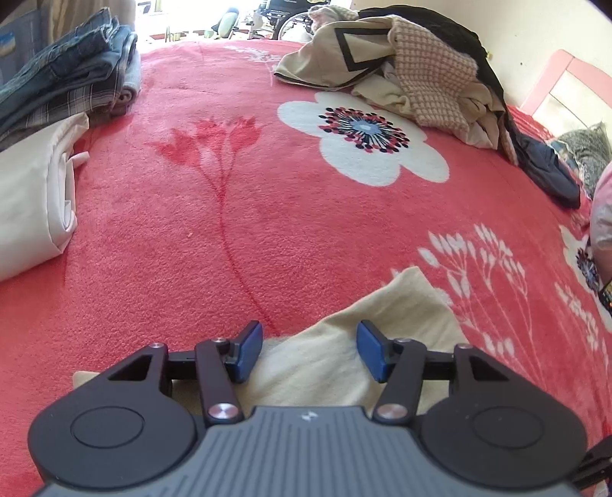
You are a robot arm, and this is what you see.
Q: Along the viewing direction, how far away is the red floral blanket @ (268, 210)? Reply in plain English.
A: That's 224 millimetres.
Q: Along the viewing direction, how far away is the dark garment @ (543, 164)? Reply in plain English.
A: That's 490 millimetres.
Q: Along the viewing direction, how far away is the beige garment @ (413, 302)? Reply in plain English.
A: That's 174 millimetres.
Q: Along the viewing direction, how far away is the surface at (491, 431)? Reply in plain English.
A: That's 49 millimetres.
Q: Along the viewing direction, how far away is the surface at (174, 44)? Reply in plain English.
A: That's 462 millimetres.
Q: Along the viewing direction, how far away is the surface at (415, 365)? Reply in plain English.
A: That's 85 millimetres.
